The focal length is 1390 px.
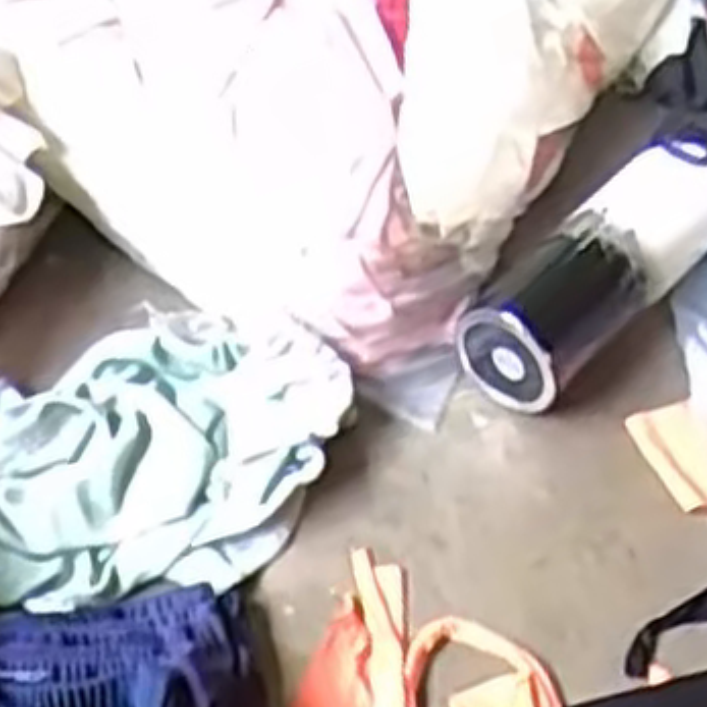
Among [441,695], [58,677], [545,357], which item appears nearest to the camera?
[58,677]

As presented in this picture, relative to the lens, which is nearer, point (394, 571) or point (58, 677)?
point (58, 677)

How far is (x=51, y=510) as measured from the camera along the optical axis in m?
0.80

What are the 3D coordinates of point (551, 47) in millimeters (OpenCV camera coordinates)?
(139, -215, 970)

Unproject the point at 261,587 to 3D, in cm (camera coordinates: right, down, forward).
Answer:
(-5.3, 13.3, 80.1)

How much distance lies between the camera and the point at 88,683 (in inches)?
26.87

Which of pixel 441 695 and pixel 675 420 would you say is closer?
pixel 441 695

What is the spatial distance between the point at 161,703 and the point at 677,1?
71.1cm

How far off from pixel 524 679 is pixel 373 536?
11.9 centimetres

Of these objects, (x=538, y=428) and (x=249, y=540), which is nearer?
(x=249, y=540)

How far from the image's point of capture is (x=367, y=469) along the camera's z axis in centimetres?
86.6

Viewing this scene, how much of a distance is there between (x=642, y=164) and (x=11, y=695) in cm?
55.6

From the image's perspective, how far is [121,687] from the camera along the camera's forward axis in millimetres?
684

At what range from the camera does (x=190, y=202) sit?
869mm

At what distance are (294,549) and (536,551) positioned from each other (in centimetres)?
14.4

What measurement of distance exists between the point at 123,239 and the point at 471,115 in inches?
9.55

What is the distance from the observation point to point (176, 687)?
68.5 cm

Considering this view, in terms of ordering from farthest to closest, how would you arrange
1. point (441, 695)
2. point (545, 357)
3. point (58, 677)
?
point (545, 357) > point (441, 695) > point (58, 677)

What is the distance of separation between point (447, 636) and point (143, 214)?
318 millimetres

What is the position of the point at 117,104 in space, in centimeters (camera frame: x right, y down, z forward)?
(-14.9, -15.6, 85.8)

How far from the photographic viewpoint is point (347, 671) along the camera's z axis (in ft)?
2.55

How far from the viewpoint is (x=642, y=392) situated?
0.92m

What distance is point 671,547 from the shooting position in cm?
84.6
